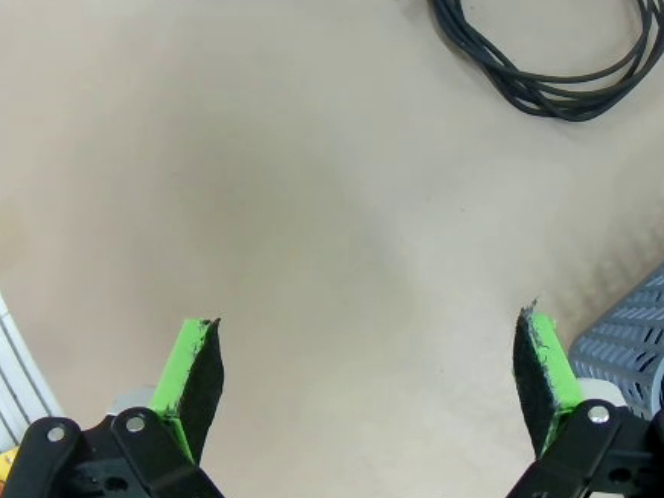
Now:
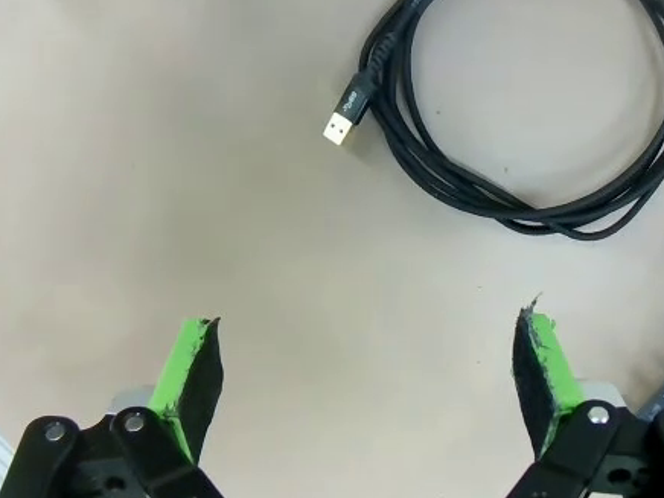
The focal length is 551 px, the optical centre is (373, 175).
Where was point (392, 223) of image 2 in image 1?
[419, 71]
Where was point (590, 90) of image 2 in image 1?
[582, 28]
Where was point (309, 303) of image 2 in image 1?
[334, 116]
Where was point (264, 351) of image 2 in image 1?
[278, 149]
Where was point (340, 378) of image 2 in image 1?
[337, 193]
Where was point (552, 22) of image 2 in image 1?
out of view
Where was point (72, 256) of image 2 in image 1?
[143, 34]
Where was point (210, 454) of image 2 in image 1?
[179, 251]
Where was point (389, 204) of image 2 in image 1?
[421, 57]
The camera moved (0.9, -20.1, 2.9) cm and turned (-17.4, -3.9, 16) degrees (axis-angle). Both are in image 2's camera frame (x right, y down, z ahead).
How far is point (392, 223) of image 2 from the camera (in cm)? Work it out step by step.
Same point in image 1: (419, 71)
Lens distortion: small
Corrected for the turn = (419, 71) rotated by (17.4, 3.9, -16) degrees = (405, -134)
Shift in y = -134 - 223 = -357 px
Pixels from centre = -134 - 175 = -309 px
Depth = (focal length × move down - pixels from centre × move ahead) / shift = (551 × (-20.1) - (-309) × 2.9) / (-357) = (-11075.1 - (-896.1)) / (-357) = -10179 / (-357) = 28.5 cm
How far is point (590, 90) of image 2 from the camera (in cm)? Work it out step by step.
Same point in image 1: (582, 28)
Lens distortion: too large to triangulate
Estimated depth ≈ 27.1 cm
